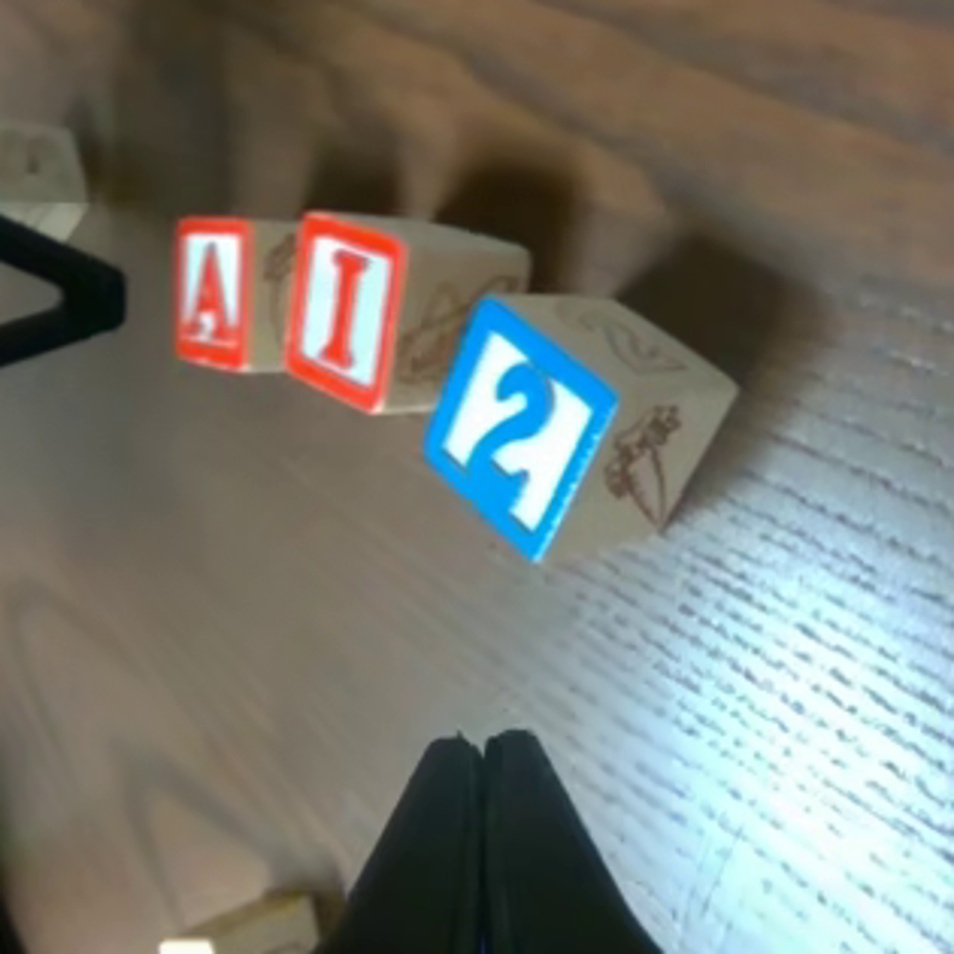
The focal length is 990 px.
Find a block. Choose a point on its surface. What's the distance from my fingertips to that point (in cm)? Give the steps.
Where the fingertips would meet: pixel (467, 813), depth ≈ 9.5 cm
Block: pixel (583, 410), depth ≈ 13.2 cm
Forward = object depth - fingertip depth = 13.2 - 9.5 = 3.7 cm
Right of the fingertips ≈ 1.5 cm
Down from the fingertips ≈ -4.0 cm
Straight-line distance = sqrt(forward^2 + right^2 + down^2) = sqrt(3.7^2 + 1.5^2 + (-4.0)^2) = 5.7 cm
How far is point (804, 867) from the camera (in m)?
0.15
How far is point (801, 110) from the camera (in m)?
0.14
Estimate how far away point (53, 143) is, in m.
0.31
